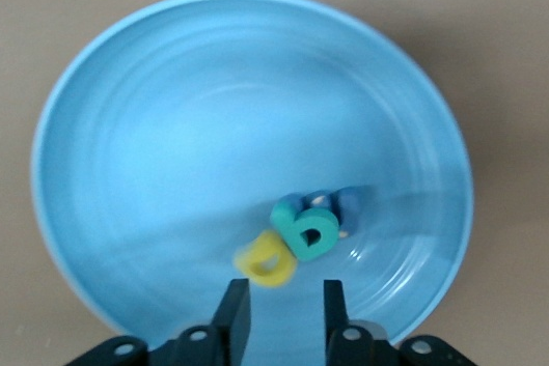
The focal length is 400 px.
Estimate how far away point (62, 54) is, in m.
0.18
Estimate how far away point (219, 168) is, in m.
0.19
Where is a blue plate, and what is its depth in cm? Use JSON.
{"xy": [218, 104], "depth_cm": 18.1}
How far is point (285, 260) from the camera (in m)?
0.20
